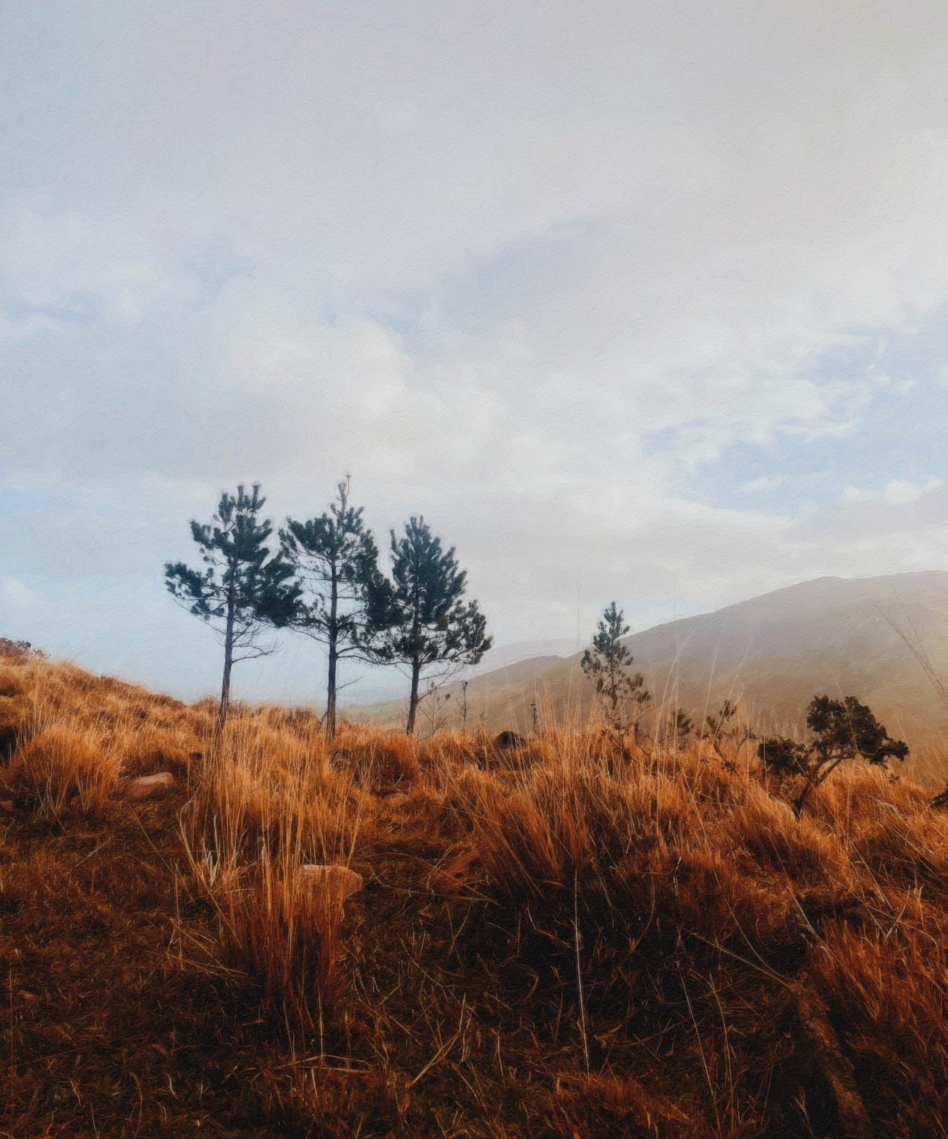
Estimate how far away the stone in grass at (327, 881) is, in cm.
289.1
